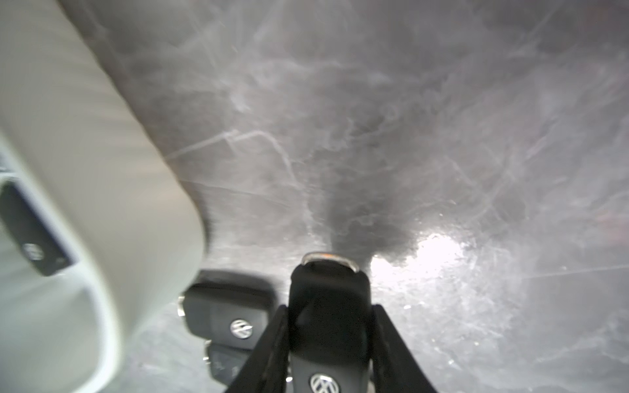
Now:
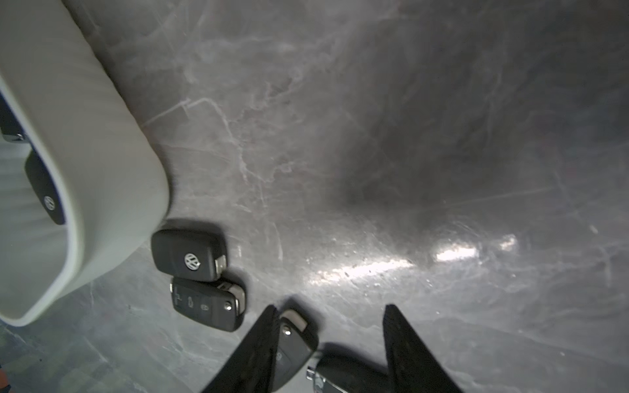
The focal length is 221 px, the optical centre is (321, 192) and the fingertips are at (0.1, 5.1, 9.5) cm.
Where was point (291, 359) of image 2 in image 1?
out of view
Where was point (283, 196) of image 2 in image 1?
[358, 252]
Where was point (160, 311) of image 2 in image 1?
[183, 371]
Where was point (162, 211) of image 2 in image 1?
[198, 266]
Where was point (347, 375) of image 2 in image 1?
out of view
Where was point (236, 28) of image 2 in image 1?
[310, 48]
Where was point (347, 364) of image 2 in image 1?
out of view
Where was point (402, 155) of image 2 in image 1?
[518, 215]
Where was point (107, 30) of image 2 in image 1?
[118, 34]
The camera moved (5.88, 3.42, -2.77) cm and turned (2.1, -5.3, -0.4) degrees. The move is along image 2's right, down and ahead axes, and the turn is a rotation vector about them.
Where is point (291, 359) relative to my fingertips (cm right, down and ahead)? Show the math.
Match in image 1: out of view, so can't triangulate
Depth by eye ≈ 15.3 cm
Right of the camera ≈ -2.1 cm
Down from the camera ≈ 10.8 cm
From the fingertips = (right, down, depth) - fingertips = (-2.1, 10.8, 15.3) - (0.1, 5.1, 9.5) = (-2.2, 5.7, 5.8) cm
Between the fingers? no
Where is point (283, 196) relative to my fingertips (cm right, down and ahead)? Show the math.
Match in image 1: (358, 252)
Lens distortion: small
With the camera's turn undone = (358, 252) rotated by (-2.1, 5.3, 0.4) degrees = (379, 262)
Parallax in x = 379 - 283 = 96 px
Pixels from centre = 379 - 321 = 58 px
Depth = (focal length * move right - pixels from centre * move ahead) / parallax = (221 * 5.88 - 58 * (-2.77)) / 96 = (1299.48 - (-160.66)) / 96 = 1460.14 / 96 = 15.2 cm
Right of the camera = (x - centre x) * depth / focal length = (283 - 321) * 15.2 / 221 = -2.6 cm
Down from the camera = (y - centre y) * depth / focal length = (196 - 192) * 15.2 / 221 = 0.3 cm
From the fingertips = (right, down, depth) - fingertips = (-2.6, 0.3, 15.2) - (0.1, 5.1, 9.5) = (-2.7, -4.8, 5.7) cm
Between the fingers? no
